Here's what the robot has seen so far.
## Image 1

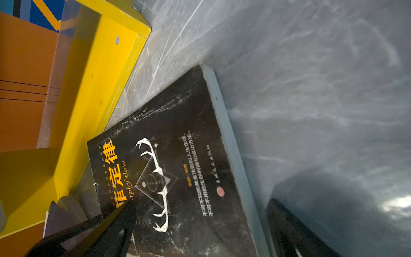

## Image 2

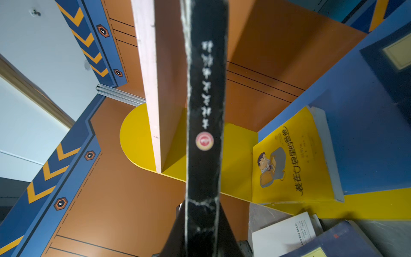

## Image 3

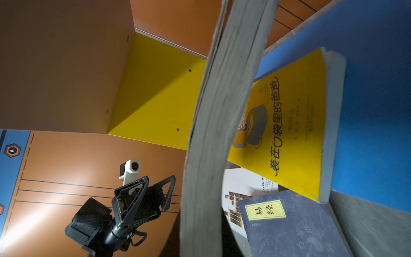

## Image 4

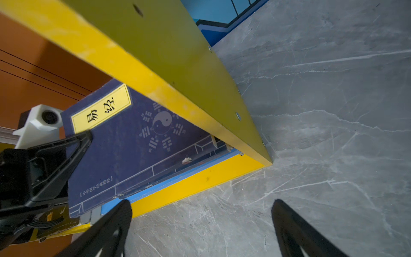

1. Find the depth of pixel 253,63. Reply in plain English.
Looks like 0.343 meters.
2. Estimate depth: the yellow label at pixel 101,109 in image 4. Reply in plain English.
Around 0.185 meters.
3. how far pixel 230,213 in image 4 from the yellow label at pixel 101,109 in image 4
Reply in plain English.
They're about 0.268 meters apart.
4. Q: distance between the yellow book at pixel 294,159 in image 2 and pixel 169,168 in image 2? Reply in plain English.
roughly 0.269 meters
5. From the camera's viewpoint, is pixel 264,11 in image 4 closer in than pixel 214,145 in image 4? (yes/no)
No
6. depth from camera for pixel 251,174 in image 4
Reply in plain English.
Approximately 0.271 meters.
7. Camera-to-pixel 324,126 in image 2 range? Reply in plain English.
The depth is 0.235 meters.
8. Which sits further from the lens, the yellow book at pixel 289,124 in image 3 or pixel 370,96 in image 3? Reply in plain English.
The yellow book at pixel 289,124 in image 3 is the more distant one.
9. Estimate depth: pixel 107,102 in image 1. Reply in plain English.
That's 0.208 meters.
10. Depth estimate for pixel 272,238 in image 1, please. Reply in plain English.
Approximately 0.089 meters.
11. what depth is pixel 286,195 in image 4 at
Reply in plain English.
Depth: 0.232 meters.
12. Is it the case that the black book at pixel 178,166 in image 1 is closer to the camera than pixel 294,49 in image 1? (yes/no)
No
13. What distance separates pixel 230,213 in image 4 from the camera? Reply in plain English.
0.270 meters from the camera.
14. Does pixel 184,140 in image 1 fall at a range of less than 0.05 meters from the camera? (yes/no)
No
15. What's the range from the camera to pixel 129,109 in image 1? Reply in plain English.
0.197 meters from the camera.
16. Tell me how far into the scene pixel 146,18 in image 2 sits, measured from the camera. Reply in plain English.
It's roughly 0.075 meters from the lens.
